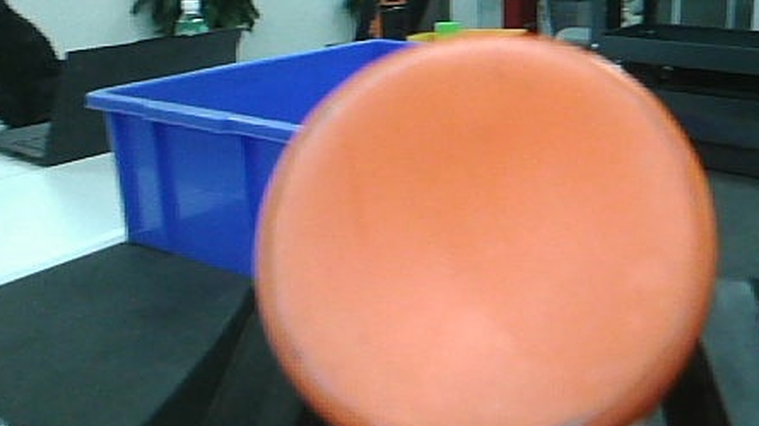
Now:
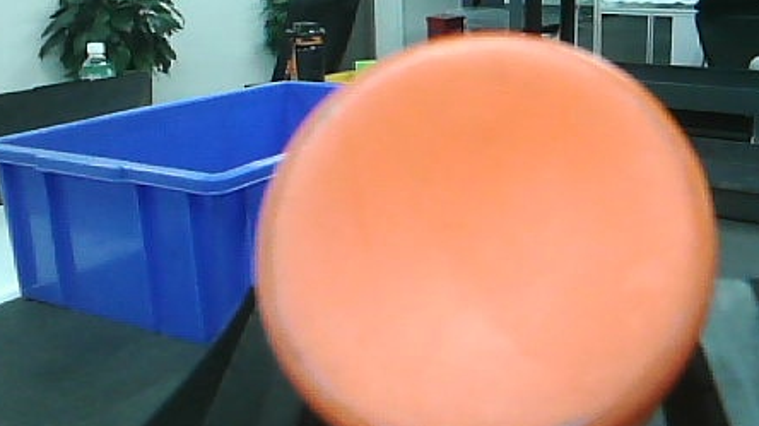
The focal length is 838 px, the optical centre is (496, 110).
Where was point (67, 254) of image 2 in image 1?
[172, 200]
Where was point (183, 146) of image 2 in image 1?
[277, 101]
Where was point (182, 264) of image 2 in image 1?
hidden
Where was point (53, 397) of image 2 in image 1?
[162, 336]
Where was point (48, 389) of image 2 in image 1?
[156, 328]
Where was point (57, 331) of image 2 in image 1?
[162, 273]
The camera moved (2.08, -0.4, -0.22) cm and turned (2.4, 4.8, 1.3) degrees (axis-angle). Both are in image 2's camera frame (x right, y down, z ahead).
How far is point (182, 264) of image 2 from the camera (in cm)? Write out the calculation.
In image 1: hidden, so can't triangulate
Depth by eye ≈ 81.6 cm
